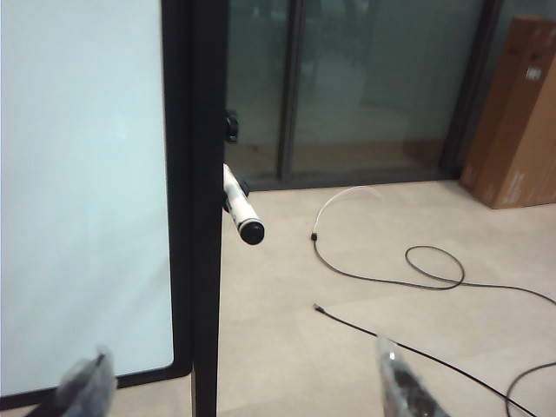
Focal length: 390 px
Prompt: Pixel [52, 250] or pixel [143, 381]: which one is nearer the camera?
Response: pixel [52, 250]

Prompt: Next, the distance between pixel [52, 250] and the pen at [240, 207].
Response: 13.1 cm

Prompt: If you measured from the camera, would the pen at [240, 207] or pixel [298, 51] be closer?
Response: the pen at [240, 207]

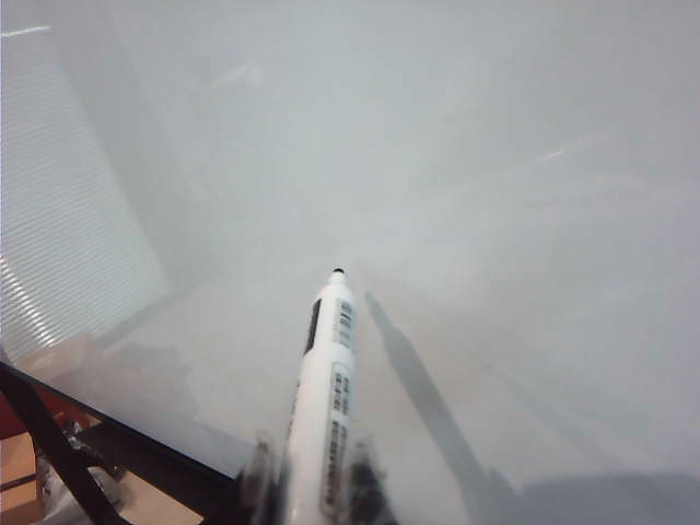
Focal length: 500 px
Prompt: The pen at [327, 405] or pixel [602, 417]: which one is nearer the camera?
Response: the pen at [327, 405]

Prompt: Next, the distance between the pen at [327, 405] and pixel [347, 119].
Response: 10.8 cm

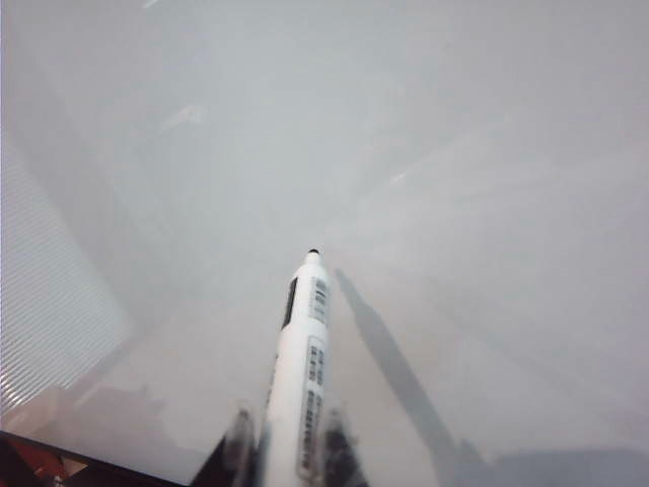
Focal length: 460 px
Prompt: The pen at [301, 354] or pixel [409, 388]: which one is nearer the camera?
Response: the pen at [301, 354]

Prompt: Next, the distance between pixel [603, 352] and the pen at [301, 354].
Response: 11.9 cm

